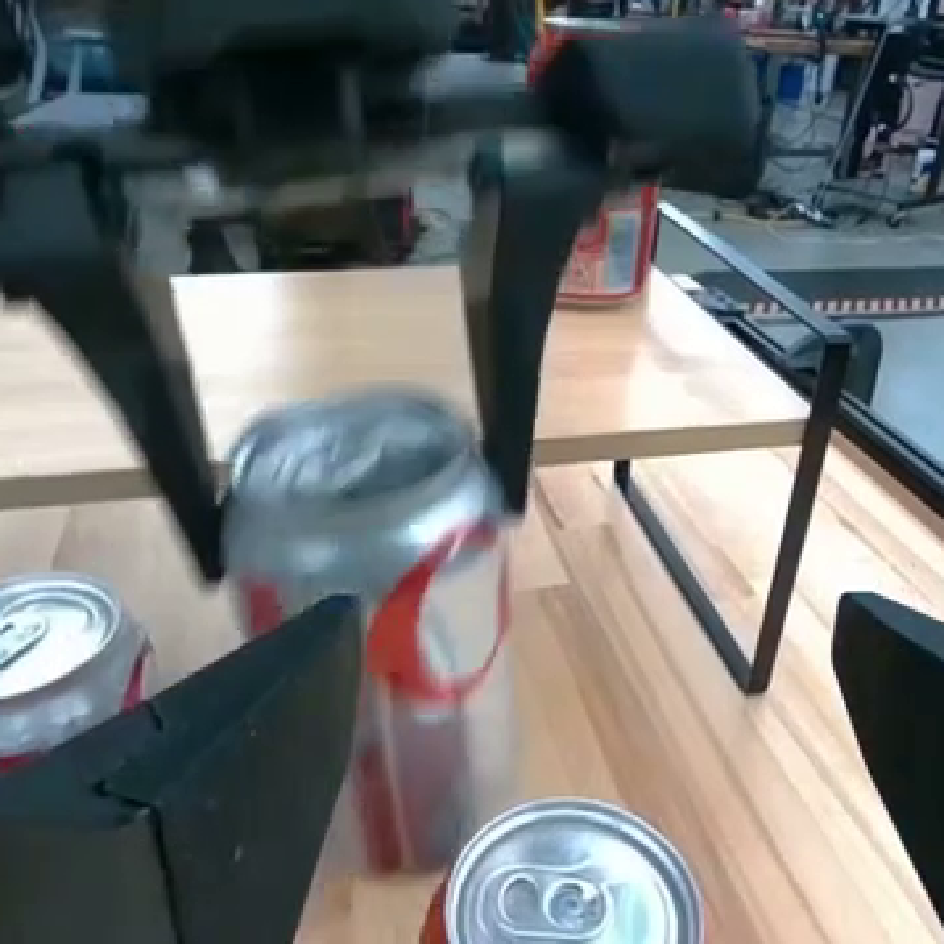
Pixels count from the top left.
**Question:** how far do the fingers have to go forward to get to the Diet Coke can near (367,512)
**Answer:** 66 mm.

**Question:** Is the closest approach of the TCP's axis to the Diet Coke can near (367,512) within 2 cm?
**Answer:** No.

